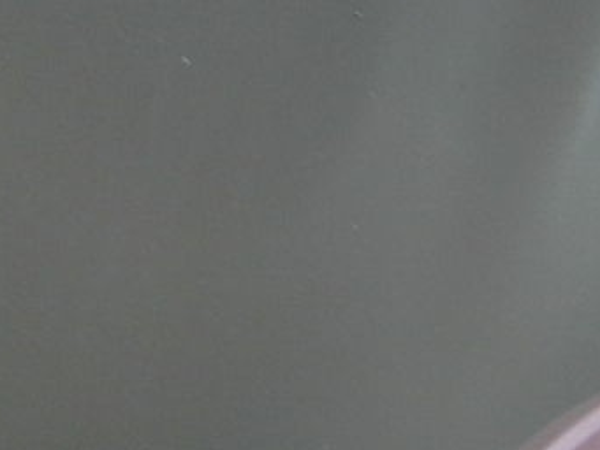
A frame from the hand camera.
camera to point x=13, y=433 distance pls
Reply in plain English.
The camera is separated from point x=13, y=433 by 12.9 in.
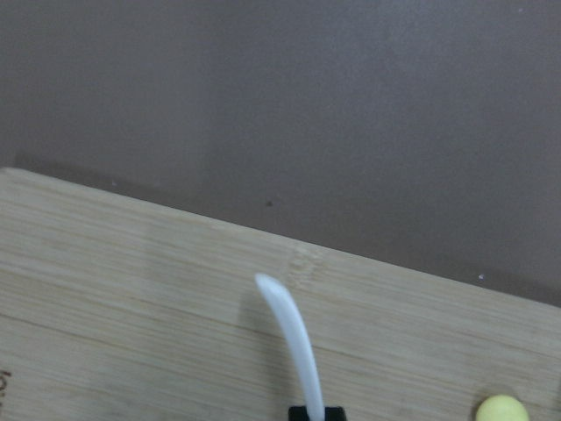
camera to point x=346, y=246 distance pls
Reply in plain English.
The camera is separated from point x=346, y=246 by 7.6 in.
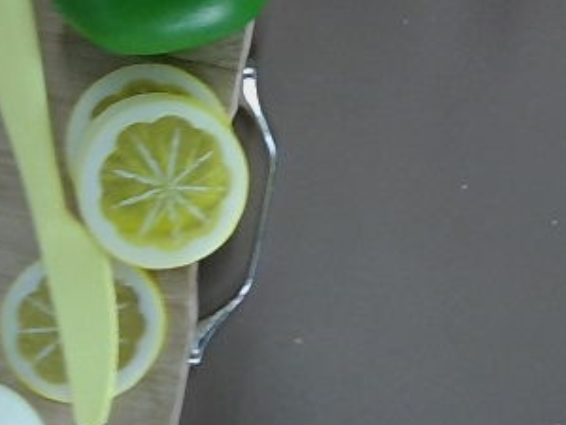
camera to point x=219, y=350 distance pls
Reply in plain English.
The camera is separated from point x=219, y=350 by 14.3 in.
